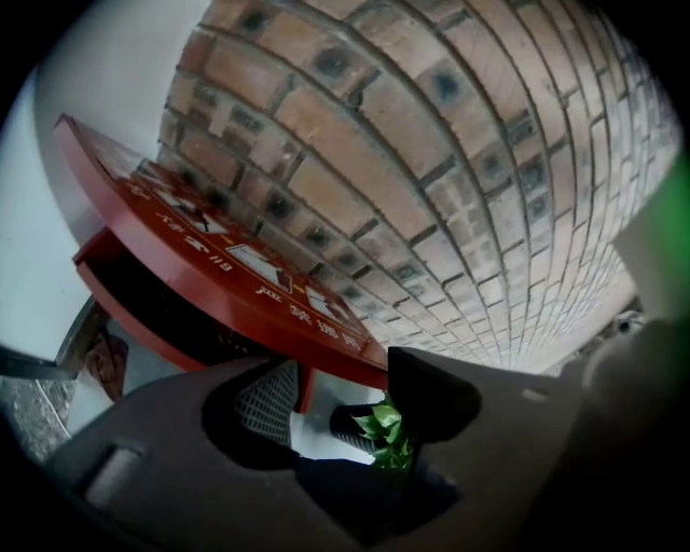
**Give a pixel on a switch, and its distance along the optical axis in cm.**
The camera can't see the switch from here.

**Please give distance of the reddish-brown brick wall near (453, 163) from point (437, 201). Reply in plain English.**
The direct distance between the reddish-brown brick wall near (453, 163) and point (437, 201) works out to 5.0 cm.

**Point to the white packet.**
I'd need a view that shows the white packet, and this one doesn't.

